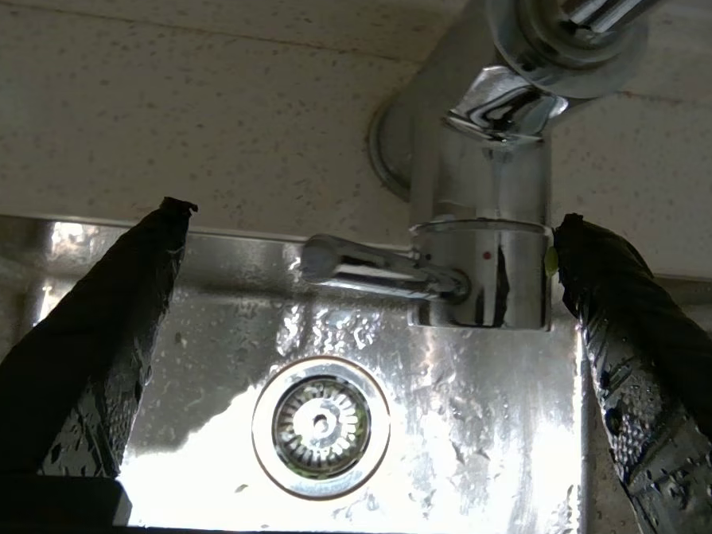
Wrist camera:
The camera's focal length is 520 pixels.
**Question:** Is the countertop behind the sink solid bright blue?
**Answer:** No, the countertop is a pale beige or grey colour with small speckles.

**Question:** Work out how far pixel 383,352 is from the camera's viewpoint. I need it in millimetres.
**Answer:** Approximately 445 mm

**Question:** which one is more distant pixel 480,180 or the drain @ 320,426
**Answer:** The drain @ 320,426

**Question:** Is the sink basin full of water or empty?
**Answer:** The basin is wet but not filled with water.

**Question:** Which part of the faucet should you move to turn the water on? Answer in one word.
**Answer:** Lever

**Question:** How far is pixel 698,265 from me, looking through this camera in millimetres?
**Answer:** Approximately 274 mm

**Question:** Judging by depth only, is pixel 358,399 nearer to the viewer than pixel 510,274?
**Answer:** No

